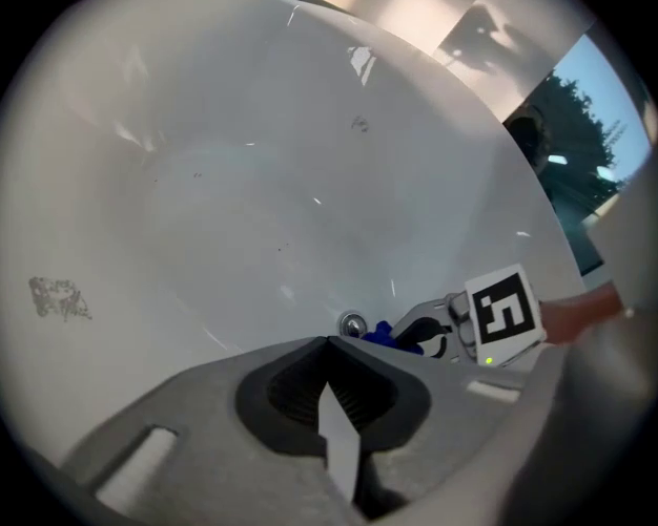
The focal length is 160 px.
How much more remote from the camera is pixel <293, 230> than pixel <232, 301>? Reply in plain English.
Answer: About 0.055 m further away.
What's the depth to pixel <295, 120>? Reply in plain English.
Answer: It's about 0.273 m away.
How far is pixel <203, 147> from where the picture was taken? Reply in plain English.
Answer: Around 0.266 m.
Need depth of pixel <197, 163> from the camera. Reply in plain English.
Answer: About 0.266 m.
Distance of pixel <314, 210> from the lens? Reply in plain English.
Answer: 0.333 m from the camera.
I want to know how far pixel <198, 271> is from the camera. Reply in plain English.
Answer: Depth: 0.253 m.
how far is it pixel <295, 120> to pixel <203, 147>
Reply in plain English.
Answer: 0.230 m or so.
